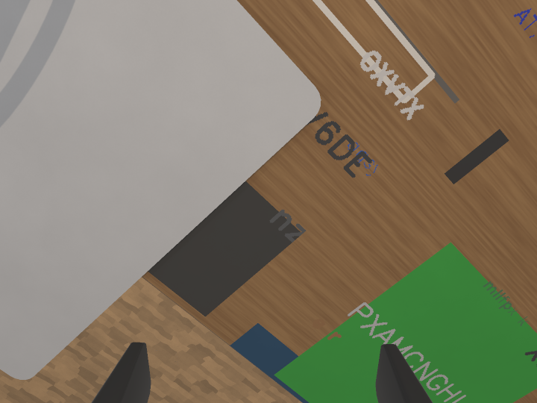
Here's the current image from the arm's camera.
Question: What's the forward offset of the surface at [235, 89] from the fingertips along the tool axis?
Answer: 7.3 in.

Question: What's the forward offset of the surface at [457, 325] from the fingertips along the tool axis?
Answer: 7.2 in.

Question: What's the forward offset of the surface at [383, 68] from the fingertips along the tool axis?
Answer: 7.4 in.

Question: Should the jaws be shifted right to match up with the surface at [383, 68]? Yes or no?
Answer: Yes.

